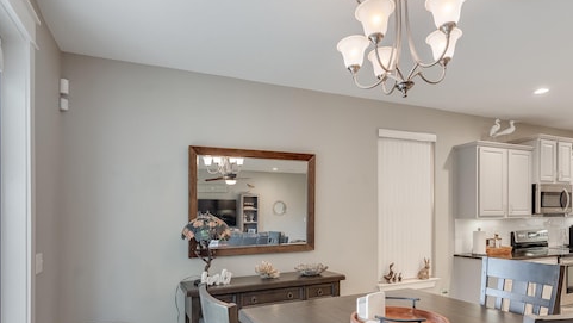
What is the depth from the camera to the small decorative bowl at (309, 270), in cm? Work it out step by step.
Opposite edges: (295, 271), (327, 269)
Real span across the view ≈ 30.2 cm
Span in pixels = sqrt((327 - 295)^2 + (271 - 269)^2) = 32 px
Focal length ≈ 350 px
Distance = focal length * real span / span in pixels = 350 * 30.2 / 32 = 330.3 cm
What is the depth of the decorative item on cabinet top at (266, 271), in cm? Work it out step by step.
Opposite edges: (255, 271), (280, 271)
Real span across the view ≈ 21.8 cm
Span in pixels = 280 - 255 = 25 px
Distance = focal length * real span / span in pixels = 350 * 21.8 / 25 = 305.2 cm
